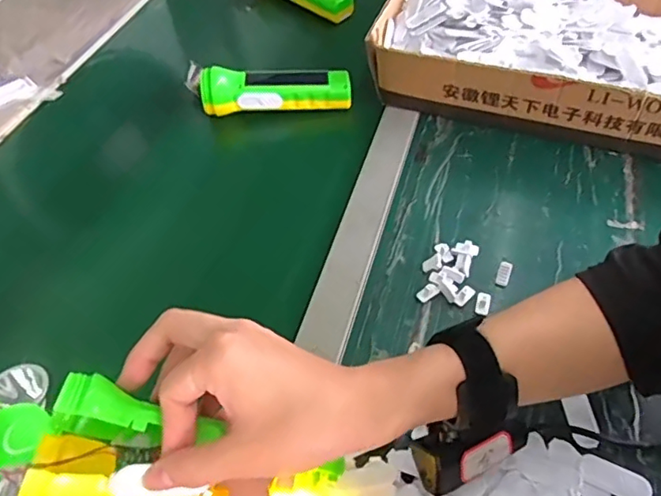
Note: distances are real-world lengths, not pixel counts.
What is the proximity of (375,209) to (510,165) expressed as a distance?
154 mm

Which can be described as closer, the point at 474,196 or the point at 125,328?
the point at 474,196

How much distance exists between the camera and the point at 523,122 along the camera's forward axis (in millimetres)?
579

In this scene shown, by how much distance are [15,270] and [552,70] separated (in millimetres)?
843

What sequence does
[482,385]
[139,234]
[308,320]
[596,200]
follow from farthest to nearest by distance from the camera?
[139,234] → [596,200] → [308,320] → [482,385]

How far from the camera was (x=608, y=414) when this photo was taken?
0.39 meters

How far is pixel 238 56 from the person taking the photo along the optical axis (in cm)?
114.3

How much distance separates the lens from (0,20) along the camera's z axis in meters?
0.79

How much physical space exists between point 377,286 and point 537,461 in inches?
7.34

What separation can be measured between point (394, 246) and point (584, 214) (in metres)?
0.19

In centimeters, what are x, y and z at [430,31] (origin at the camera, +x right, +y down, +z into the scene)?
(11.4, -24.6, 62.0)

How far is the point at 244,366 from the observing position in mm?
279

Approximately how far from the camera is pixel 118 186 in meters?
1.00

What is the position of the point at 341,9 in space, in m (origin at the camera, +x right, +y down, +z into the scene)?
(0.017, -0.332, 0.773)

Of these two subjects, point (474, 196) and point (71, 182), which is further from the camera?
point (71, 182)

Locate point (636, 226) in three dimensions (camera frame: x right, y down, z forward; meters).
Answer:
(0.293, -0.021, 0.508)

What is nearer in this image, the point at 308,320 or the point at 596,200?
the point at 308,320

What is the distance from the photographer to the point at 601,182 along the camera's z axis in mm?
544

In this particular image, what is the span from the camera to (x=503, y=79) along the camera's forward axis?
543 mm

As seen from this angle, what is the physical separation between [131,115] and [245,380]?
79.4 centimetres

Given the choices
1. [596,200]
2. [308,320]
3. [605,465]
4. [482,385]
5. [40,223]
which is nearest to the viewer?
[482,385]

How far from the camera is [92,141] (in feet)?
3.11

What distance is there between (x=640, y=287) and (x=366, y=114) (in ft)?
1.28
